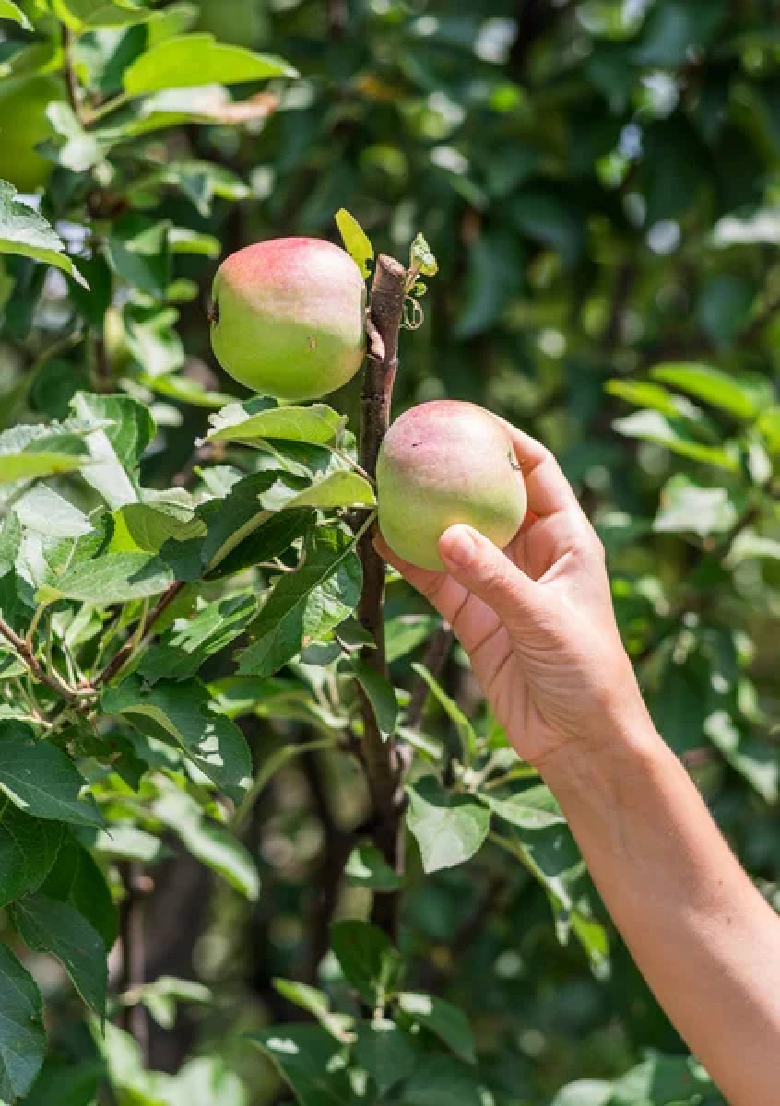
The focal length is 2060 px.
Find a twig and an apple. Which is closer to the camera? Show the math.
Twig: pixel (375, 581), depth ≈ 88.6 cm
Apple: pixel (447, 480), depth ≈ 80.0 cm
Comparison: 80.0 < 88.6
Closer to the camera: apple
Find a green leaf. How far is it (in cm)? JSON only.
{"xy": [200, 65], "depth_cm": 105.1}
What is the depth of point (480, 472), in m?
0.810
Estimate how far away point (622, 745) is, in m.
0.902
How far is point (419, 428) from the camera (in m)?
0.807
